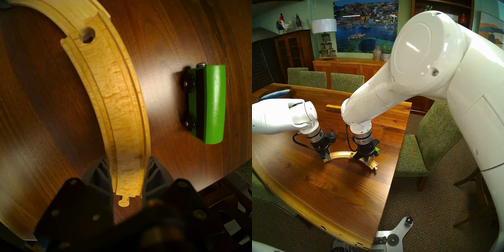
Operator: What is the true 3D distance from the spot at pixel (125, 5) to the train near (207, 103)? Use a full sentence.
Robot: Taking depth into account, the spot at pixel (125, 5) and the train near (207, 103) are 0.120 meters apart.
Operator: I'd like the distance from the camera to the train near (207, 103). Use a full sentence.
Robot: The train near (207, 103) is at a depth of 0.100 meters.
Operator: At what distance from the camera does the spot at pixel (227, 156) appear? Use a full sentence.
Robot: The spot at pixel (227, 156) is at a depth of 0.164 meters.
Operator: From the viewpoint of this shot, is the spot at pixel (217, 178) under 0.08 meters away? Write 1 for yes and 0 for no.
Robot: 0
